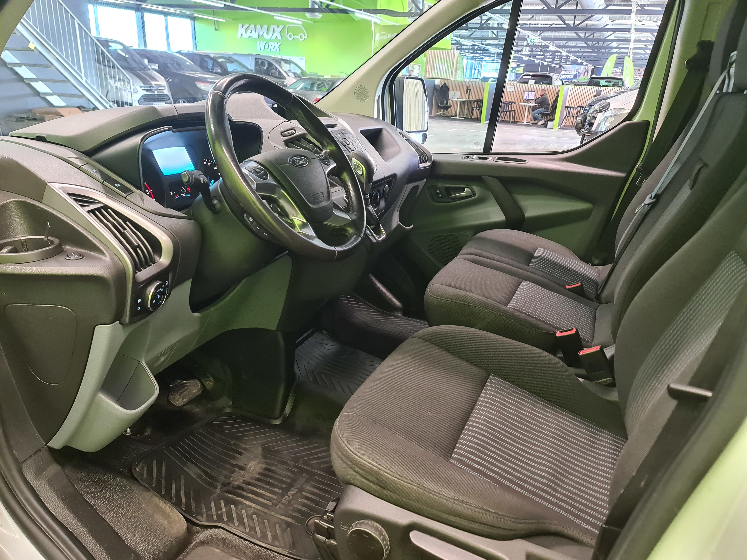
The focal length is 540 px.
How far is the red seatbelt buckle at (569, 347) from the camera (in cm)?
120.2
